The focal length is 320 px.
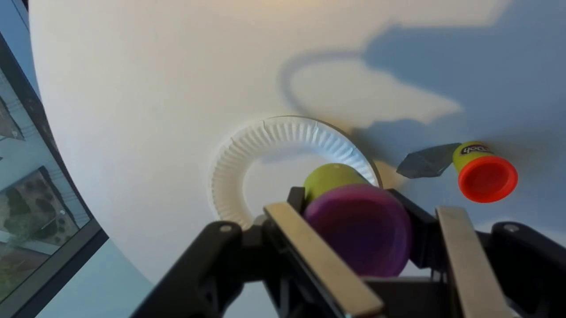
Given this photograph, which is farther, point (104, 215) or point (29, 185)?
point (29, 185)

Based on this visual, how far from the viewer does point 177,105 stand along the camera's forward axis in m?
0.396

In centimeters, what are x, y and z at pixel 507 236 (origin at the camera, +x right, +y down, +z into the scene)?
(7.2, 2.4, 10.6)

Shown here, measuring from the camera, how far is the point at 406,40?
1.040 ft

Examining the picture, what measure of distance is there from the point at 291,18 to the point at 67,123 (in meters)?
0.333

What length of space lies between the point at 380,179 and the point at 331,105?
0.112m

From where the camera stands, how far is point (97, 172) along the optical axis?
471mm

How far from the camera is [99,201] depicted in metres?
0.500

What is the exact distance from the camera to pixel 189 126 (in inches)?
16.04

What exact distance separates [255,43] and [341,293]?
31.1cm

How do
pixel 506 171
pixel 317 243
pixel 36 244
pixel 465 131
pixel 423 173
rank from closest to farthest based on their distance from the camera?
pixel 317 243 → pixel 506 171 → pixel 465 131 → pixel 423 173 → pixel 36 244

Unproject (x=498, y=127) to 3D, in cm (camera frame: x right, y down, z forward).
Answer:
(22.5, -3.5, 34.2)

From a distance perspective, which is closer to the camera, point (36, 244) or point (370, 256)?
point (370, 256)

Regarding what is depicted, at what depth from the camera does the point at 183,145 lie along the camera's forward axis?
1.391 ft

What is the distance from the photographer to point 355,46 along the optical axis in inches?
12.90

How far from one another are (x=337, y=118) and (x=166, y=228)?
1.045 feet

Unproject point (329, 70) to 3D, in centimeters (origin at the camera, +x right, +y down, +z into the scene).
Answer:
(4.8, -9.6, 34.4)

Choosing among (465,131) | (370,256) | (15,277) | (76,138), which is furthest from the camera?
(15,277)

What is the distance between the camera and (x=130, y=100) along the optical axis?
404 mm

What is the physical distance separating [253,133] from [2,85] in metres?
1.838

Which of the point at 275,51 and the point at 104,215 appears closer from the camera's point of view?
the point at 275,51

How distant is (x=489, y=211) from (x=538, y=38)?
197 mm

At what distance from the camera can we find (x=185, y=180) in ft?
1.484
